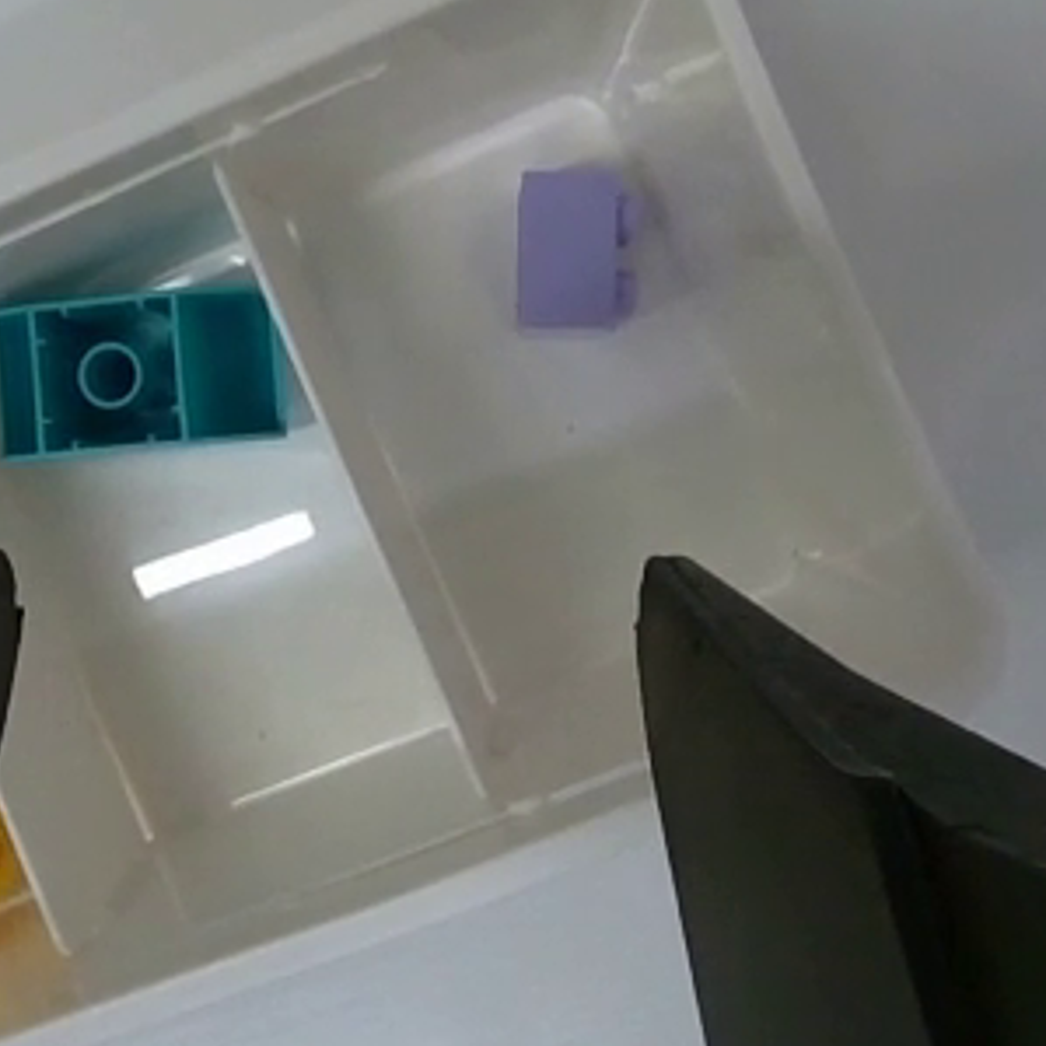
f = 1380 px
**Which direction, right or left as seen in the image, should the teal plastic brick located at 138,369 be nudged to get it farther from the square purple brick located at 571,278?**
left

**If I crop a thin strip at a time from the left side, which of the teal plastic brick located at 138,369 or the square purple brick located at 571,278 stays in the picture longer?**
the square purple brick

